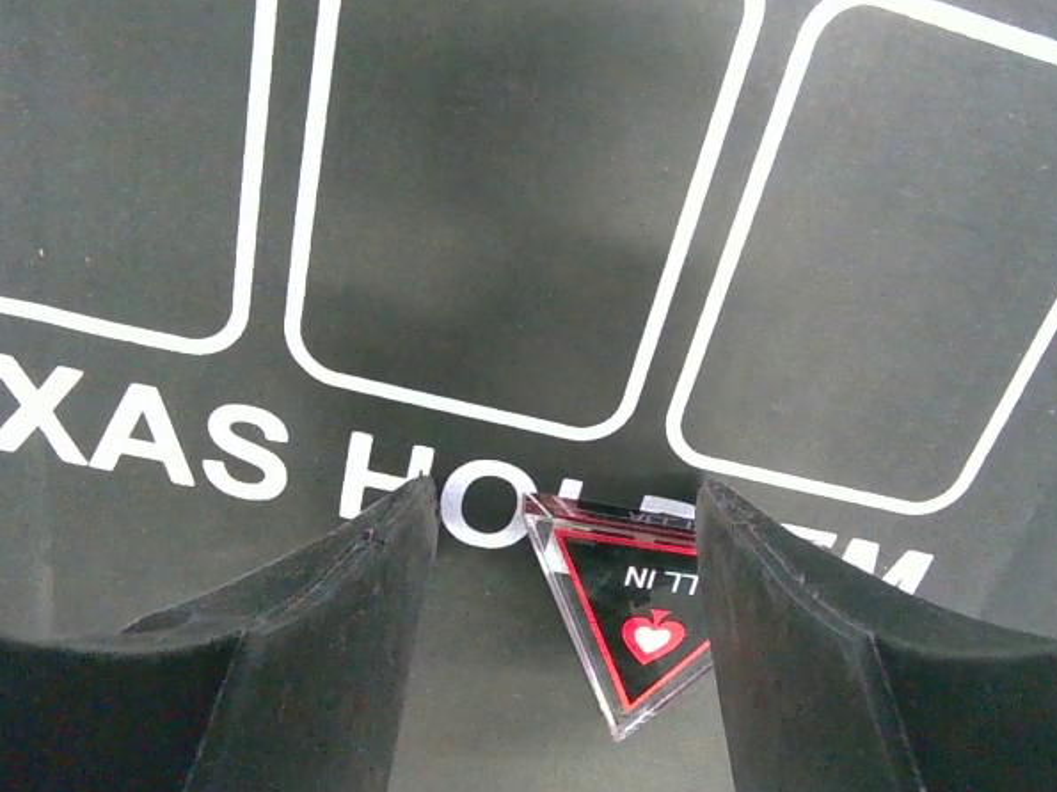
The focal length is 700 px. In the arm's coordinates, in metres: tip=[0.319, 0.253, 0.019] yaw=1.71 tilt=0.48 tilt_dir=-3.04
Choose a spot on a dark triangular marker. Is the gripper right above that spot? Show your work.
Dark triangular marker: pixel (622, 569)
Going straight down, the gripper lands at: (562, 487)
Error right in the picture ≈ 0.014 m
Error up in the picture ≈ -0.017 m
Picture right, in the arm's axes = (cos(yaw), sin(yaw)) = (cos(1.71), sin(1.71)) = (-0.139, 0.990)
Picture up, in the arm's axes = (-sin(yaw), cos(yaw)) = (-0.990, -0.139)
Move = error right × picture right + error up × picture up = 0.014 × (-0.139, 0.990) + (-0.017) × (-0.990, -0.139) = (0.015, 0.016) m
New position = tip + move = (0.319, 0.253) + (0.015, 0.016) = (0.334, 0.269) m
Distance to move = √(0.015² + 0.016²) = 0.022 m
Lined up (within 0.02 m)? 0.022 ≥ 0.02, so no
